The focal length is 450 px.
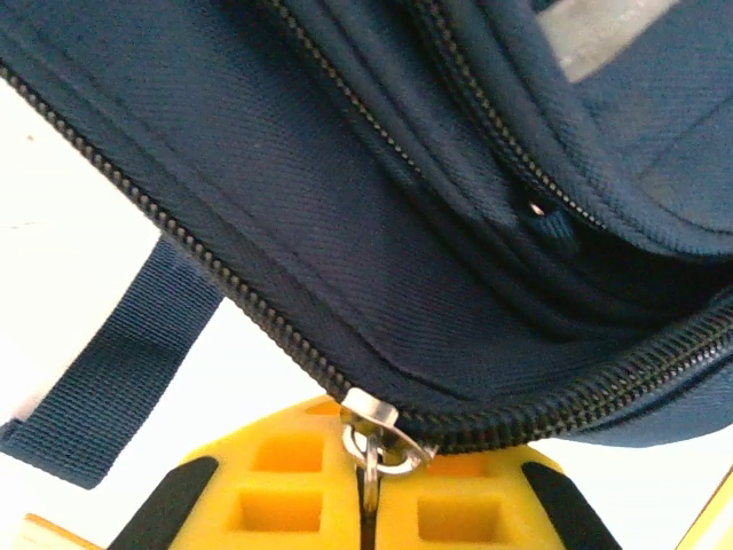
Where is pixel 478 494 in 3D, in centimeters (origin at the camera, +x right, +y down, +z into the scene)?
(1.5, 2.9, 5.7)

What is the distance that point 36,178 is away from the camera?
4.57 inches

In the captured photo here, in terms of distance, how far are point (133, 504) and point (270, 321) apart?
0.410 feet

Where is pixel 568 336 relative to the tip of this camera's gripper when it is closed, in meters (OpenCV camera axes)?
(0.046, -0.015, 0.007)

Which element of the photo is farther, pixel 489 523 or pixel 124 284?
pixel 124 284

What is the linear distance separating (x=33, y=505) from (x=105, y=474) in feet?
0.095

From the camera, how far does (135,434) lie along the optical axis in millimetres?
145

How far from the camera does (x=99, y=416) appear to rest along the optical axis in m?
0.138

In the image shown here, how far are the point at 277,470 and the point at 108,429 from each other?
98 millimetres

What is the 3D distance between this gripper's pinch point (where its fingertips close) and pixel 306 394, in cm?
6.1

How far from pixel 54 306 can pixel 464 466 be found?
123 mm

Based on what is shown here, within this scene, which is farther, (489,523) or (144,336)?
(144,336)

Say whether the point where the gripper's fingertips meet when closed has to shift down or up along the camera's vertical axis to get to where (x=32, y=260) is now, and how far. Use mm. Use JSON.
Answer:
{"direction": "up", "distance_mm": 34}

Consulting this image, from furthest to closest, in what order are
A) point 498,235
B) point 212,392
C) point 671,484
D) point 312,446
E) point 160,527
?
point 671,484
point 212,392
point 498,235
point 312,446
point 160,527

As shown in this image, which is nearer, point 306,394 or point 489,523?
point 489,523

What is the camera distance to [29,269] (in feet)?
0.404

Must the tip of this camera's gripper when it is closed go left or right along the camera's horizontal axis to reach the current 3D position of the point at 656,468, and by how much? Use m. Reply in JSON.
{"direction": "right", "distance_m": 0.129}

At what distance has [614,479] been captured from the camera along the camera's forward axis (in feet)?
0.633

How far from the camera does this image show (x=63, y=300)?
12.8cm

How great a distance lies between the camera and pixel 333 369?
2.89 inches

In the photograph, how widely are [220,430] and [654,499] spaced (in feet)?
0.641

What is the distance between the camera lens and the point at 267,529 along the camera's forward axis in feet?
0.197

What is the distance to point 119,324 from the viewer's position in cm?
13.3

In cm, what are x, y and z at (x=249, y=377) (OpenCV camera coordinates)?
(-3.8, 3.4, 14.6)

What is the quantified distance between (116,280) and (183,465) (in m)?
0.084

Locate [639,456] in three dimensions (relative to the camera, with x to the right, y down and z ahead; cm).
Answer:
(12.0, 7.9, 19.1)

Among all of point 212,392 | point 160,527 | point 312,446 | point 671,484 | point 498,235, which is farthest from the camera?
point 671,484
